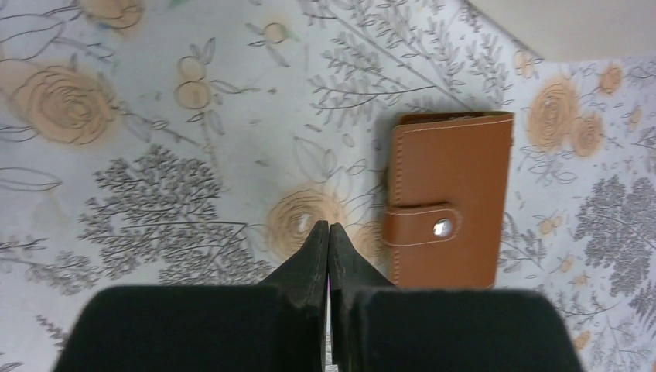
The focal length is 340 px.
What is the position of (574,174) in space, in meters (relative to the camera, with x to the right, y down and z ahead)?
(0.170, -0.011, 0.232)

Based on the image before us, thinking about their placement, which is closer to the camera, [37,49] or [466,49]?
[37,49]

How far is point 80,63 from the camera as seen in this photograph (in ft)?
0.38

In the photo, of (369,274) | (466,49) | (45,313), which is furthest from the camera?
(466,49)

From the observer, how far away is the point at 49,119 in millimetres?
117

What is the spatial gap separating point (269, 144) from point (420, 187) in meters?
0.07

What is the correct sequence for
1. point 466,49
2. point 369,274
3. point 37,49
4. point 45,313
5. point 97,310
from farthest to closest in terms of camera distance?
point 466,49 > point 45,313 > point 37,49 > point 369,274 > point 97,310

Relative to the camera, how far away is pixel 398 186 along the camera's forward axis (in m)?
0.16

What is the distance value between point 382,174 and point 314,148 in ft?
0.13

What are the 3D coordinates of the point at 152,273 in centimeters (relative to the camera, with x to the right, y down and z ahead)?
(-7.7, 3.6, 14.3)

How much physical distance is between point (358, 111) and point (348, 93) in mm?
10

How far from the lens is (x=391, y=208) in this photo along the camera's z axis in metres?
0.17

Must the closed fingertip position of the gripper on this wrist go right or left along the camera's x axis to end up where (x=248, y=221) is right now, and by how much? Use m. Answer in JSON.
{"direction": "left", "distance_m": 0.037}

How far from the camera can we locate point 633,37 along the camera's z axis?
14.2 cm

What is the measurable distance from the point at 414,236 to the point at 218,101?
0.11 metres

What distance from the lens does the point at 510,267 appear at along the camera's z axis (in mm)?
230

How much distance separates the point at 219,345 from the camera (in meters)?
0.03

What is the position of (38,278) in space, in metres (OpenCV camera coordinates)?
(-0.113, 0.034, 0.128)

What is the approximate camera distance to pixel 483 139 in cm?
16.5

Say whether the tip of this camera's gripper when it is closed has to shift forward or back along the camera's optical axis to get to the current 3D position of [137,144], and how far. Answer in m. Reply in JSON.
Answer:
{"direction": "back", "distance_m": 0.021}

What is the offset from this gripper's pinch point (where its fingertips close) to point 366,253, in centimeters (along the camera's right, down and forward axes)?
(2.0, 1.6, 3.2)

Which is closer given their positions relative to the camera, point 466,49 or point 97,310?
point 97,310

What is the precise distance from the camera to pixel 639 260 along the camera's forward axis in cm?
29.5

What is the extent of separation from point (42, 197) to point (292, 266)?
0.333ft

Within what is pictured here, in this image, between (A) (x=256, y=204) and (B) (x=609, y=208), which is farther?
(B) (x=609, y=208)

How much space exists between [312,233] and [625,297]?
33.6cm

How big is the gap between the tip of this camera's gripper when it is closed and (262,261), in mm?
37
